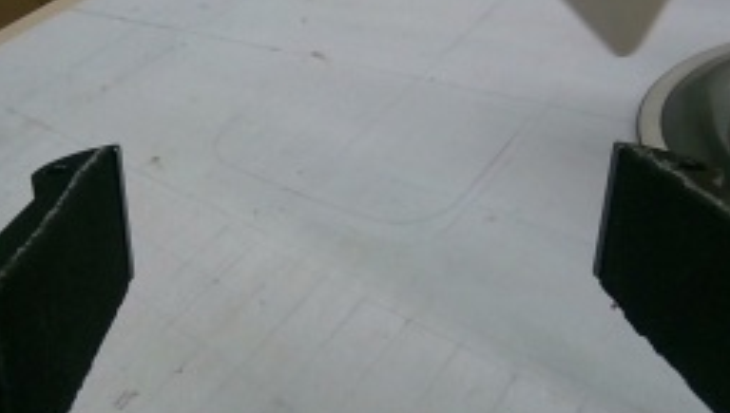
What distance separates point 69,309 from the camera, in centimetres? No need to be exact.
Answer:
8 centimetres
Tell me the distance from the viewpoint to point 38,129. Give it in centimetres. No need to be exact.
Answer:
38 centimetres
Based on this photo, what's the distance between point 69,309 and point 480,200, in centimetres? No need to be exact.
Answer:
19 centimetres
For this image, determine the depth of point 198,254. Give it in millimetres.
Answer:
262 millimetres
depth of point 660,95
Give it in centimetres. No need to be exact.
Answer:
27 centimetres
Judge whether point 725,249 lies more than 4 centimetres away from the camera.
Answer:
yes
